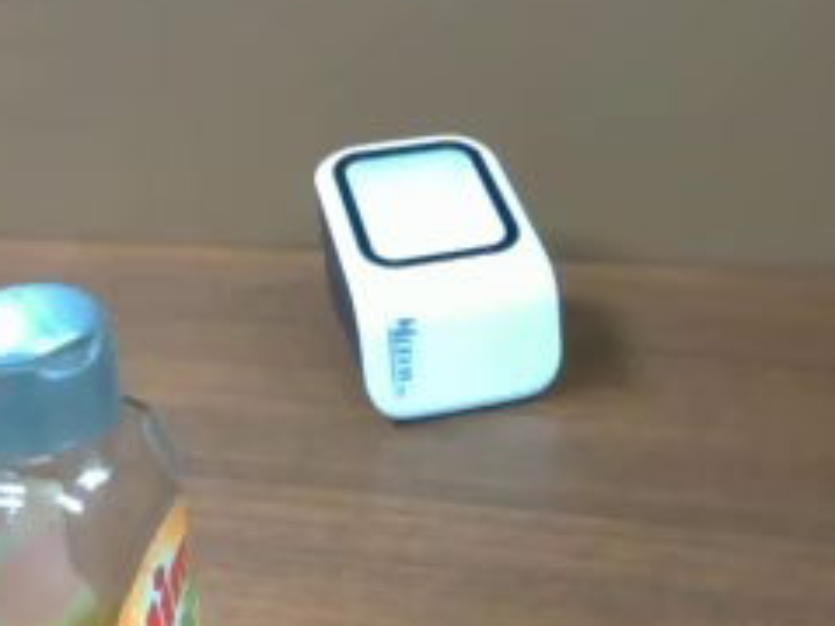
With focus locked on the white barcode scanner, does the bottle at 71,522 sit behind the focus or in front of the focus?
in front of the focus
In top-left-origin pixel coordinates, is the y of the white barcode scanner minus the y of the bottle at 71,522 negative or positive?
negative
Once the picture is given a quarter turn to the left, is the bottle at 71,522 positioned higher or lower than the white barcode scanner?
lower
Of the two ends of the x-interval covering the white barcode scanner and the bottle at 71,522, which, left or right, is set by the bottle at 71,522?
left
